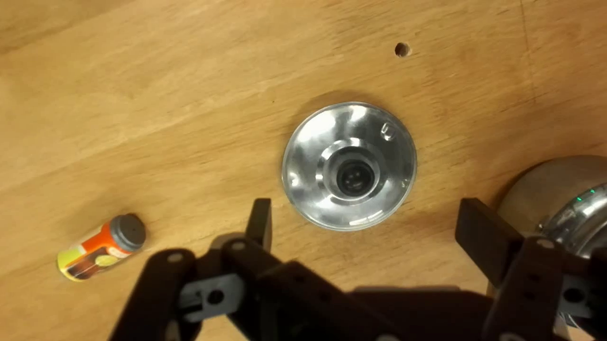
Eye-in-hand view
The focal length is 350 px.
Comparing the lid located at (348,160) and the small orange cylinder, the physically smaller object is the small orange cylinder.
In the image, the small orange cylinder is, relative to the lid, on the left.
